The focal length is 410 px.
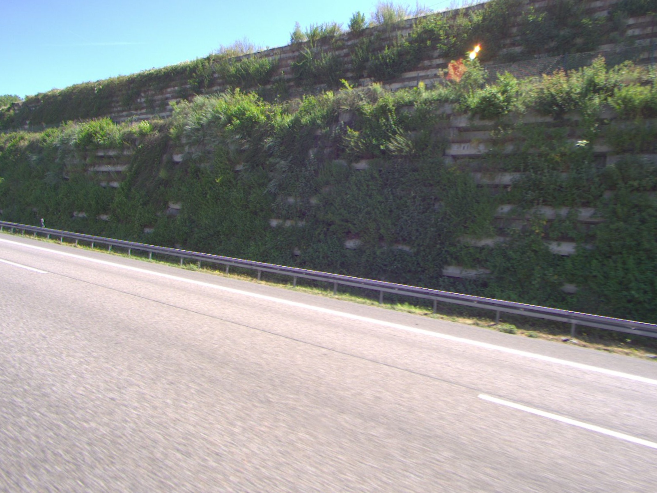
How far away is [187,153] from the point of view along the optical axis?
26974 mm

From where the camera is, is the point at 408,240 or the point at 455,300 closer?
the point at 455,300

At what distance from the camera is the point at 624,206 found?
12865 mm

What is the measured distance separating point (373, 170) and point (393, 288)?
689 centimetres

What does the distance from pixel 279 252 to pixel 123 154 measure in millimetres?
18548

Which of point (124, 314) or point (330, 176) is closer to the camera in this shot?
point (124, 314)

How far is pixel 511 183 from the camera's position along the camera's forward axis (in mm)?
15446

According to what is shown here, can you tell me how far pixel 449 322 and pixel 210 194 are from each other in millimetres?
17096

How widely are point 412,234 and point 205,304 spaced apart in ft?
31.4

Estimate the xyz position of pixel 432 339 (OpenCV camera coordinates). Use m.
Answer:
(2.26, 1.94, 8.64)

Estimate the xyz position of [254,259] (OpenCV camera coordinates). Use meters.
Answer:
(-3.76, 0.65, 20.92)

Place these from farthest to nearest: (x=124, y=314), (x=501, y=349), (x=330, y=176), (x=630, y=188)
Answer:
(x=330, y=176), (x=630, y=188), (x=501, y=349), (x=124, y=314)

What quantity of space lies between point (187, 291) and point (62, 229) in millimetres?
27812

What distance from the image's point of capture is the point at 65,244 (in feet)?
92.0

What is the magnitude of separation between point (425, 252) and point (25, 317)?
42.9ft

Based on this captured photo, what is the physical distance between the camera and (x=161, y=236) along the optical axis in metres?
25.9

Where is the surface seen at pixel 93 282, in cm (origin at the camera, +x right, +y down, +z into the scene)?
(-628, 93, 1123)

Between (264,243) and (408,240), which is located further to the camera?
(264,243)

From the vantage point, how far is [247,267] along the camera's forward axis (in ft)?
58.0

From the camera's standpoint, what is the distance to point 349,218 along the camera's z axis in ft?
60.3

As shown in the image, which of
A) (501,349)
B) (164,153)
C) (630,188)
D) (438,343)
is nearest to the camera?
(438,343)

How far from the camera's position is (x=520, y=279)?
14126 millimetres

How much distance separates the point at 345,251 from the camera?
1840 cm
